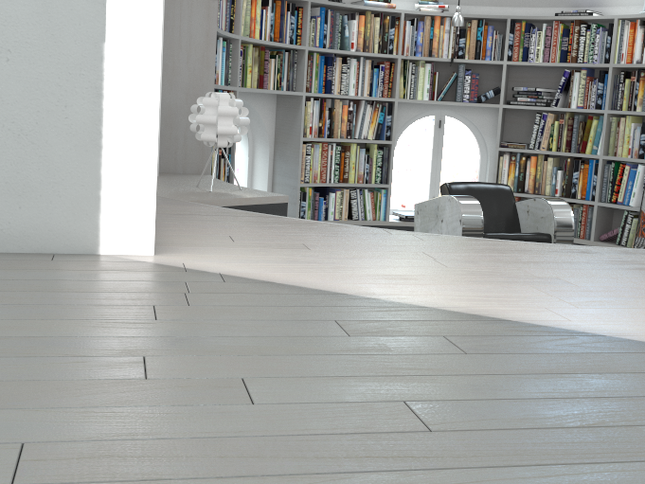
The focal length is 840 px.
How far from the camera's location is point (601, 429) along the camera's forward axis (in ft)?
4.47

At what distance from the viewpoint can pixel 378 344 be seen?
1762 millimetres

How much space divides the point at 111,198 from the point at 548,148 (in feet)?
18.3

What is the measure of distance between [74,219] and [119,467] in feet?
4.98

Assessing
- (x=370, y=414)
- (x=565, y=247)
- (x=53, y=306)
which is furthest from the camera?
(x=565, y=247)

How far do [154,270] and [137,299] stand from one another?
354mm

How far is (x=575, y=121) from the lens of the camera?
7.25 m

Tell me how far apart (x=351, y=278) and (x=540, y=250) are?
3.41 feet

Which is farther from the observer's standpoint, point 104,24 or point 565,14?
point 565,14

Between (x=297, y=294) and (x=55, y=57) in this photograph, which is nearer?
(x=297, y=294)

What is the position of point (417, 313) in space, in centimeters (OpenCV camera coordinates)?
(23, 17, 206)

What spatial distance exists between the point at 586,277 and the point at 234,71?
4.14 meters

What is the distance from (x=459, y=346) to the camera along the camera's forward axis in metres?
1.79

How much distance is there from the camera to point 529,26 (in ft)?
24.0

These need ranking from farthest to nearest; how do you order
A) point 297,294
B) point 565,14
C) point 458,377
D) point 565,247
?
point 565,14, point 565,247, point 297,294, point 458,377

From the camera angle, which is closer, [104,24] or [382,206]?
[104,24]

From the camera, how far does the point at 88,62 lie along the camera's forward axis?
2.43m

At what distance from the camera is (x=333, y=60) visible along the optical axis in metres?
7.27

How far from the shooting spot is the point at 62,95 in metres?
2.43

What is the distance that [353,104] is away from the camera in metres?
7.39

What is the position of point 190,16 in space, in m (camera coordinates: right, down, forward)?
(-0.83, -1.42, 5.25)

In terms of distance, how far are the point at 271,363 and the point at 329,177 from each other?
5.84m

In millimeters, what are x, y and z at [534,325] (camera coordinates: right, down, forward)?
(503, 197, 2011)
